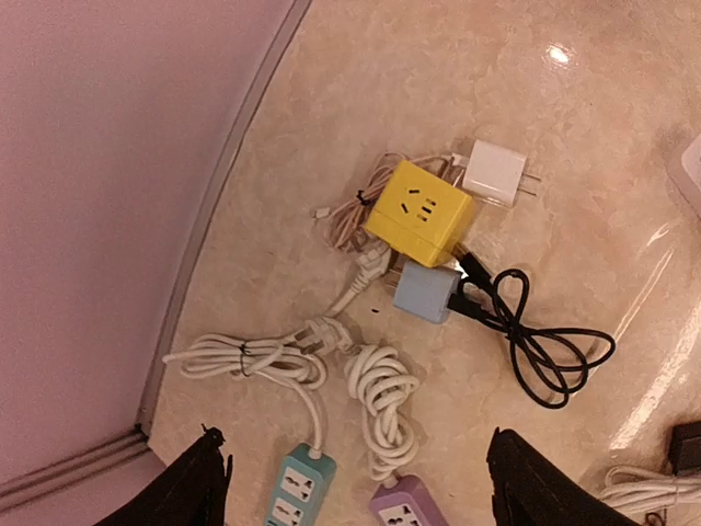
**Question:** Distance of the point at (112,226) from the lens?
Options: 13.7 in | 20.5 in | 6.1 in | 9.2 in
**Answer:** 13.7 in

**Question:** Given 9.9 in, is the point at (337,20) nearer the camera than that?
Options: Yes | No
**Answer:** No

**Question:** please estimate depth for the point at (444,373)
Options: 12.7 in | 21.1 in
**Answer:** 12.7 in

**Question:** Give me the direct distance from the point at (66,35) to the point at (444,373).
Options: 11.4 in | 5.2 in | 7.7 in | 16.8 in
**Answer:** 16.8 in

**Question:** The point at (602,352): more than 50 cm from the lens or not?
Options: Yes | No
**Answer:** No

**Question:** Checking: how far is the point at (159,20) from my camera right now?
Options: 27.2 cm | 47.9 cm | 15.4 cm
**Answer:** 27.2 cm

